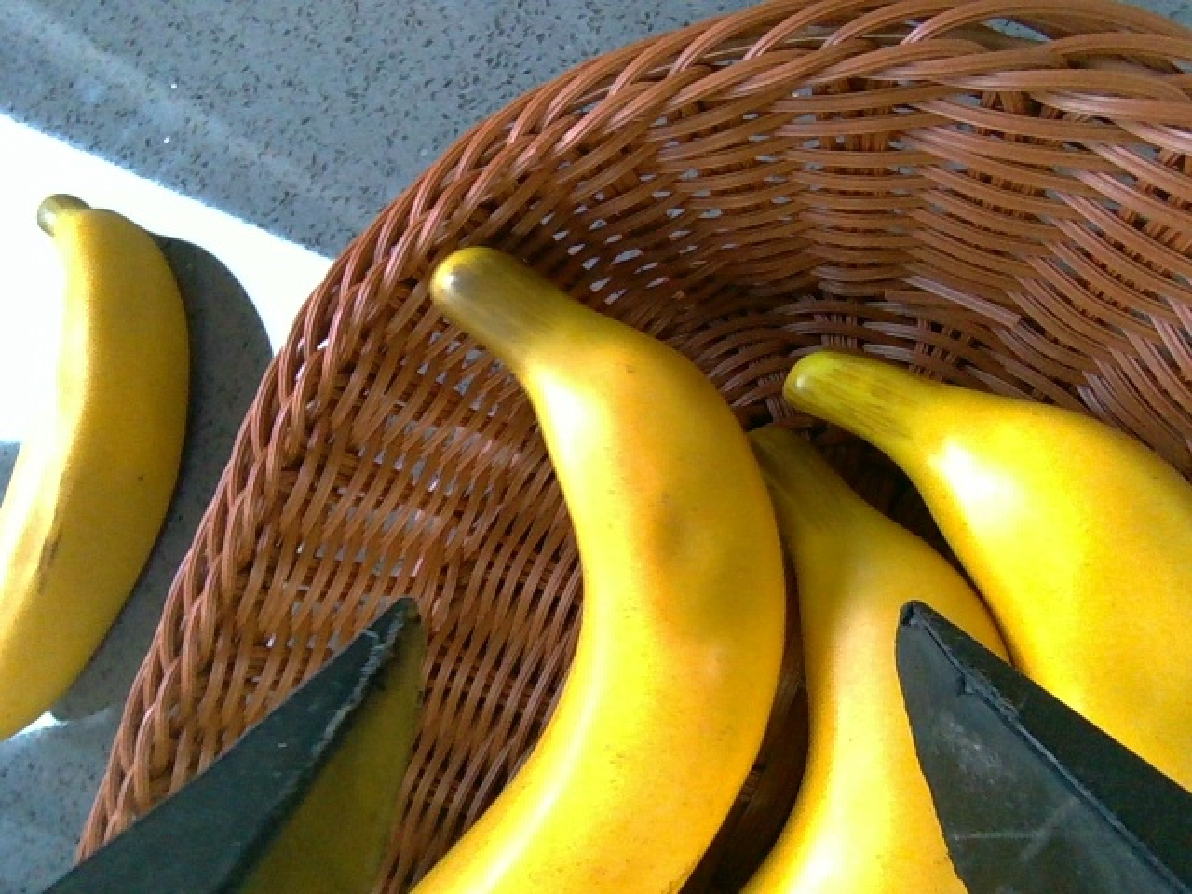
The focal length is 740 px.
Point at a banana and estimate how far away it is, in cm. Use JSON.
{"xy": [88, 492], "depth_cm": 22.1}
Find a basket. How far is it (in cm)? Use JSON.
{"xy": [941, 187], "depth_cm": 13.7}
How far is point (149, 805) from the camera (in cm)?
16.4
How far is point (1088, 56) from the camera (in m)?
0.110
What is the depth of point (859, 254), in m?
0.157
